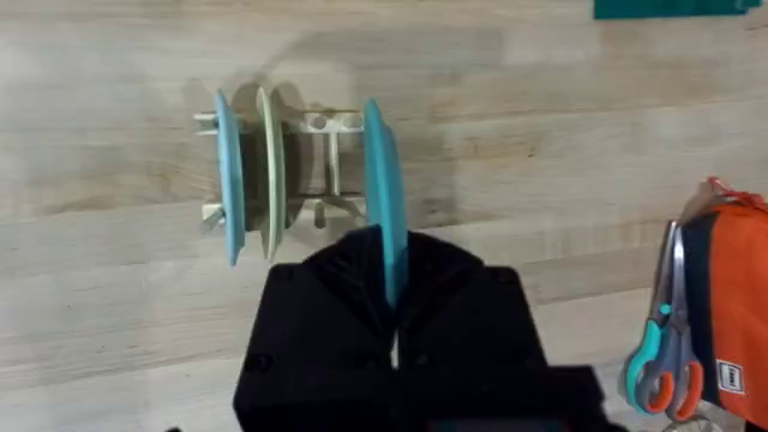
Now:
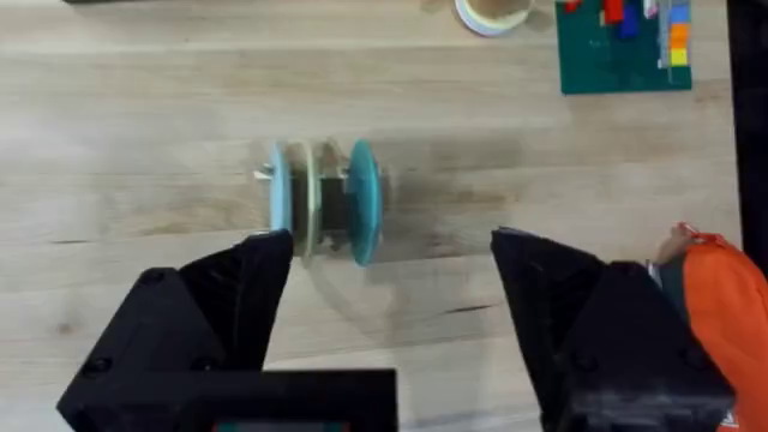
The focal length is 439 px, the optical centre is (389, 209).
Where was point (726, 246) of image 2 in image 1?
[765, 210]
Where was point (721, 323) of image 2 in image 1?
[748, 296]
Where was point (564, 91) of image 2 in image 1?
[596, 15]
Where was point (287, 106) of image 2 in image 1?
[234, 32]
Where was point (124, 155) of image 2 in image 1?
[4, 104]
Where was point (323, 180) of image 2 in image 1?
[289, 136]
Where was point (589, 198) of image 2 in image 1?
[614, 152]
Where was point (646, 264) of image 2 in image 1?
[667, 225]
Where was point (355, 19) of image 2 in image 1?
out of view
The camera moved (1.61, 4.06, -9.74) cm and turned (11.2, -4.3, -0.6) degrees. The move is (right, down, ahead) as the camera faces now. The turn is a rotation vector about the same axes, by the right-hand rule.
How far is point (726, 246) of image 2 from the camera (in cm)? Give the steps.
In image 1: (765, 210)
Lens distortion: small
Corrected for the turn = (765, 210) rotated by (-11.2, 4.3, 0.6) degrees = (835, 305)
Disparity in x = 835 − 726 = 109 px
Pixels from centre = 835 − 389 = 446 px
Depth = (focal length × move right − pixels from centre × move ahead) / disparity = (439 × 1.61 − 446 × (-9.74)) / 109 = (706.79 − (-4344.04)) / 109 = 5050.83 / 109 = 46.3 cm
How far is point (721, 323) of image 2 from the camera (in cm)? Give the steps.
In image 1: (748, 296)
Lens distortion: small
Corrected for the turn = (748, 296) rotated by (-11.2, 4.3, 0.6) degrees = (832, 405)
Disparity in x = 832 − 721 = 111 px
Pixels from centre = 832 − 389 = 443 px
Depth = (focal length × move right − pixels from centre × move ahead) / disparity = (439 × 1.61 − 443 × (-9.74)) / 111 = (706.79 − (-4314.82)) / 111 = 5021.61 / 111 = 45.2 cm
